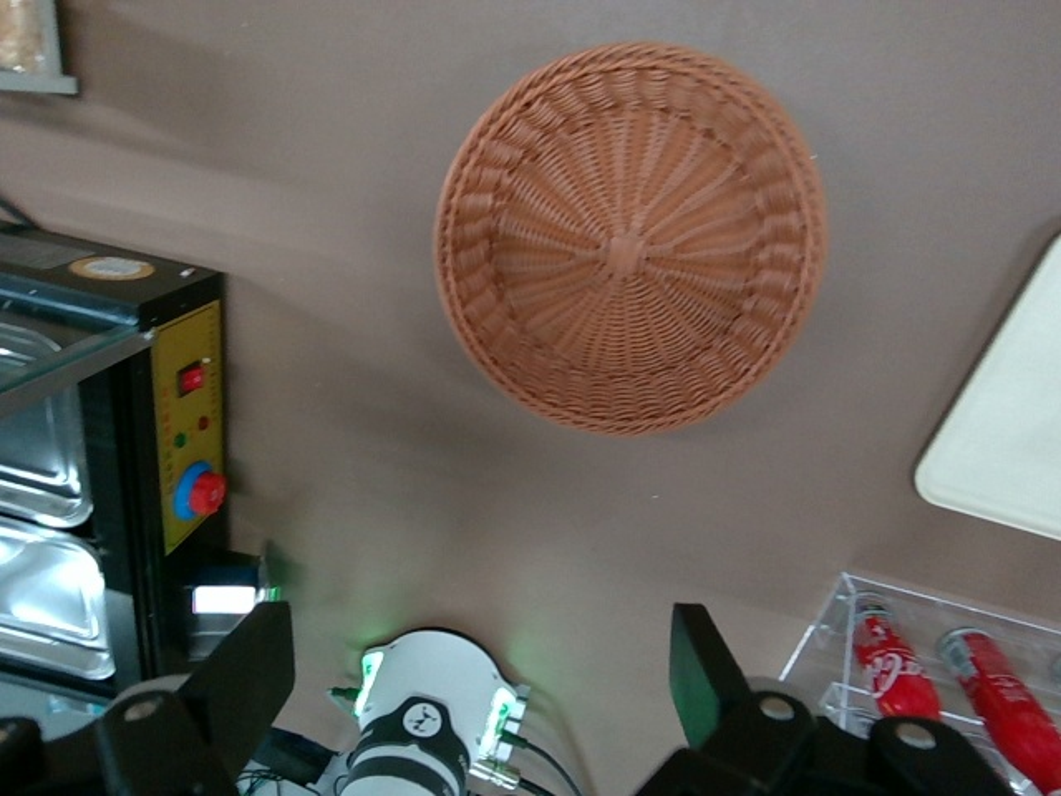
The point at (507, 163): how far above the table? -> 0.9 inches
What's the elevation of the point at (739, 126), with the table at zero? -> 1.4 inches
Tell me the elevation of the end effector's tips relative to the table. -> 16.9 inches
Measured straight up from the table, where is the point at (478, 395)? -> 0.0 inches
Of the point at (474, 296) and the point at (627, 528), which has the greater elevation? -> the point at (474, 296)
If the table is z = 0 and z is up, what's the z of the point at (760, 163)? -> 1.2 inches
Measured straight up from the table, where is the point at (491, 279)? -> 0.8 inches
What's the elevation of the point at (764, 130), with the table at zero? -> 1.9 inches
